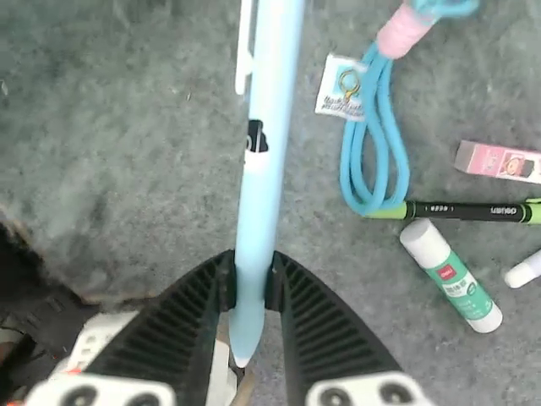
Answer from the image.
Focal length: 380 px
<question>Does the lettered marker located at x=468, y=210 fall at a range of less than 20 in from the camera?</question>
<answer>yep</answer>
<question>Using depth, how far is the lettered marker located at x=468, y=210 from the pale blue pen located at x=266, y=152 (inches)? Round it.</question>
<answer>roughly 6 in</answer>
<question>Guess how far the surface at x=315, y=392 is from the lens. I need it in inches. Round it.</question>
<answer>I'd say 3 in.</answer>
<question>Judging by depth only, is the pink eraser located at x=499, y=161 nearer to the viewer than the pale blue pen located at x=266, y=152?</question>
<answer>nope</answer>
